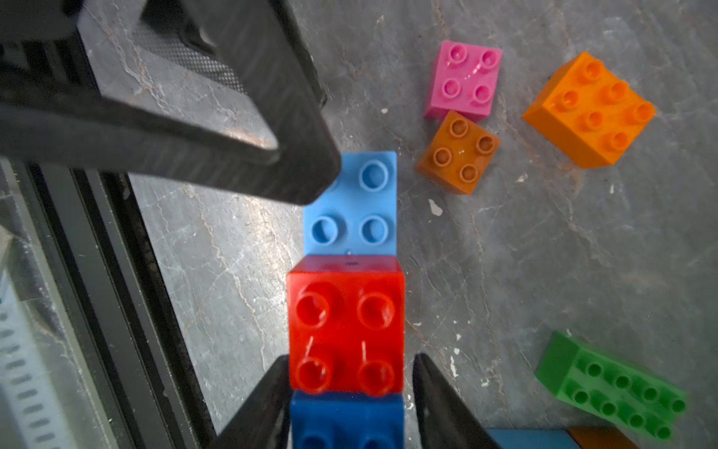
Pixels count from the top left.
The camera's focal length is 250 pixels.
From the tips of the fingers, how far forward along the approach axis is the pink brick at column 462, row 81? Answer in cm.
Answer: 8.8
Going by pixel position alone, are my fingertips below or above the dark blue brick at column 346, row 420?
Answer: above
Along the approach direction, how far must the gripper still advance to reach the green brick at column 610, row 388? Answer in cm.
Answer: 2.6
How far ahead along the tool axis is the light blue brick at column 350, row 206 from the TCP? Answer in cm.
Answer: 1.6
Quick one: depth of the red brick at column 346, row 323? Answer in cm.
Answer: 7.3
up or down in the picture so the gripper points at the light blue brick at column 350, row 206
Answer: up
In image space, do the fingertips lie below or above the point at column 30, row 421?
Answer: above
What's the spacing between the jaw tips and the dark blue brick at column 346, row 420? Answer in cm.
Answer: 2.3
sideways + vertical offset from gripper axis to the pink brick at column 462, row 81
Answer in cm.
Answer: 5.7 right, 9.1 up
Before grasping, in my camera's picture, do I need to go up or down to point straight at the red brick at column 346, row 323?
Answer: up
